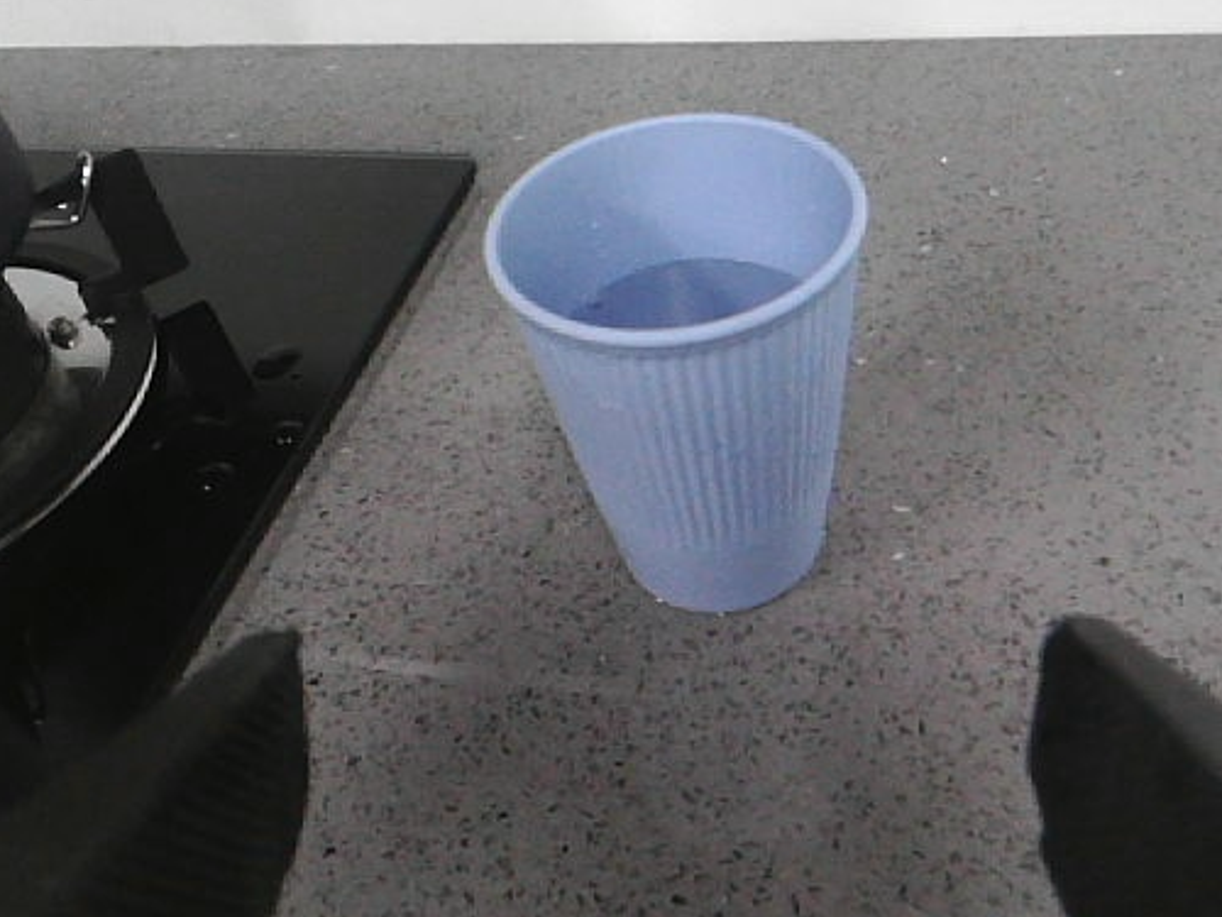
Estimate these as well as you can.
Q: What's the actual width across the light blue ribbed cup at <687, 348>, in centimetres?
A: Approximately 7.1 cm.
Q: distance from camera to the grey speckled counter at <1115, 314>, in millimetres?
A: About 377 mm.
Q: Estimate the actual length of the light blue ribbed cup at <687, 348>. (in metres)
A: Around 0.116 m, longest side.
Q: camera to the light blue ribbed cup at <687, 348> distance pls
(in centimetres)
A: That's 22.7 cm.
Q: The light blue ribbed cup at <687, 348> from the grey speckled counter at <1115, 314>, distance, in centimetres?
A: Straight line: 20.2 cm.
